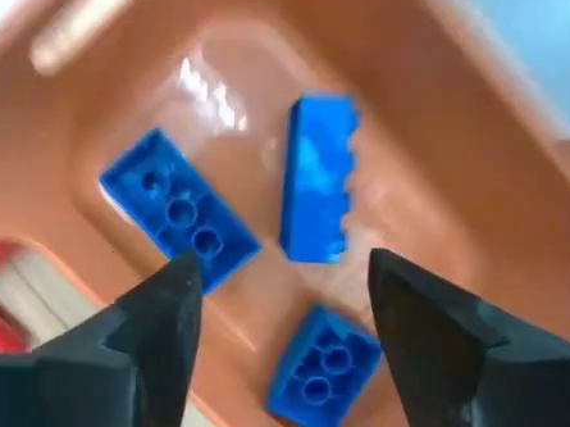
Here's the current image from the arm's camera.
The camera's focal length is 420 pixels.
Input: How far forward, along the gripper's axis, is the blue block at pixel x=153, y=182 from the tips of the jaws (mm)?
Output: Approx. 61 mm.
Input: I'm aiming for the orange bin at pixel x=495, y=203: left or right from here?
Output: Right.
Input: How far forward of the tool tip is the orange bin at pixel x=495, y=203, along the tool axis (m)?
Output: Approx. 0.051 m.
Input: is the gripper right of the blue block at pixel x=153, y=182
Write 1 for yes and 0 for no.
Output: 1
